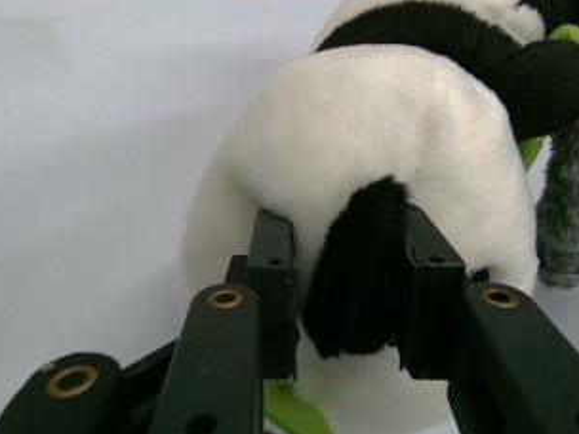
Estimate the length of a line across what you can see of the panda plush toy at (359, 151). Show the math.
Physical size ≈ 8.0 cm
Edge pixels: (263, 88), (536, 269)
Size in the image = sqrt((536 - 263)^2 + (269 - 88)^2) = 328 px
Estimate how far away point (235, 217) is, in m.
0.11
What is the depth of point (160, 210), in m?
0.20
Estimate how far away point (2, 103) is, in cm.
18.6
